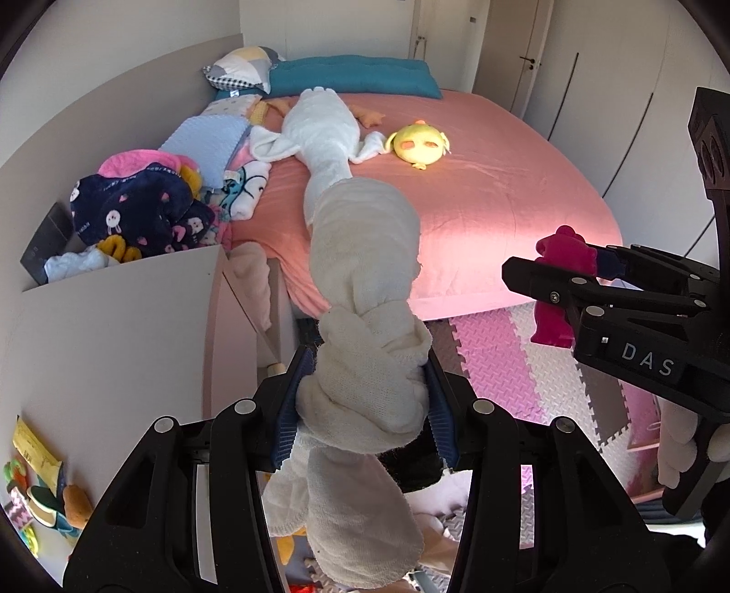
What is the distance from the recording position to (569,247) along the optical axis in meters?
0.12

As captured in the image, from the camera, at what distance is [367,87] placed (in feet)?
4.54

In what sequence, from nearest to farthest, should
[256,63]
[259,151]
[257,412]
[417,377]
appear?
[257,412]
[417,377]
[259,151]
[256,63]

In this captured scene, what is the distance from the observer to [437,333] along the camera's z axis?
105.9cm

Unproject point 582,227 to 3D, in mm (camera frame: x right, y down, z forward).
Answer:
(810, -236, 809)

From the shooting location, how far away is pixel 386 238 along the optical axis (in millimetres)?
120

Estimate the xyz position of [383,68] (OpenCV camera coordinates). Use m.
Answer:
(0.110, -1.381, 1.347)

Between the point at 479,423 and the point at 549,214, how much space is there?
1.03 m

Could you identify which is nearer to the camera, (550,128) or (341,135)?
(341,135)

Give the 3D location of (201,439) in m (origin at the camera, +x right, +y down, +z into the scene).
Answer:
(-0.048, 0.043, 0.063)

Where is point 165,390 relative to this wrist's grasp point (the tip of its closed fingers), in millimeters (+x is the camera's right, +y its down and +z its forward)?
(-169, 49, 52)

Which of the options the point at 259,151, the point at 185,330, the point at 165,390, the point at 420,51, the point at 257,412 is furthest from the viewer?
the point at 420,51

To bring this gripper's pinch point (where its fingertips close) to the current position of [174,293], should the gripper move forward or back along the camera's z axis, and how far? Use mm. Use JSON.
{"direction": "forward", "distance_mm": 105}

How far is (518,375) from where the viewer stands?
37.84 inches

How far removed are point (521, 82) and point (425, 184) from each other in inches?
82.73

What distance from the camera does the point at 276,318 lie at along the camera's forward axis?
23.63 inches

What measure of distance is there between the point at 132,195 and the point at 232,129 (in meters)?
0.54

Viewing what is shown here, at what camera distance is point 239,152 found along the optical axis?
73.8cm

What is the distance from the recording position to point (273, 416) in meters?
0.07

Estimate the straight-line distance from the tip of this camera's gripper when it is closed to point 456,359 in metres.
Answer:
0.96

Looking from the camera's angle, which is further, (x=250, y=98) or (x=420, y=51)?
(x=420, y=51)

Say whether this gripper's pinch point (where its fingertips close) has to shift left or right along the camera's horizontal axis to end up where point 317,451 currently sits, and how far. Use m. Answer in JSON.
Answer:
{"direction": "left", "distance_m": 0.017}

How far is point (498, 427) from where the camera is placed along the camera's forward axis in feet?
0.21

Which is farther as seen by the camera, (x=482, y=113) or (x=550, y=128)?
(x=550, y=128)

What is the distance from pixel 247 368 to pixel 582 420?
1.26m

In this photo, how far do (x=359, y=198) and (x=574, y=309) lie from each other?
108mm

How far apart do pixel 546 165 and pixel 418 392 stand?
1411 mm
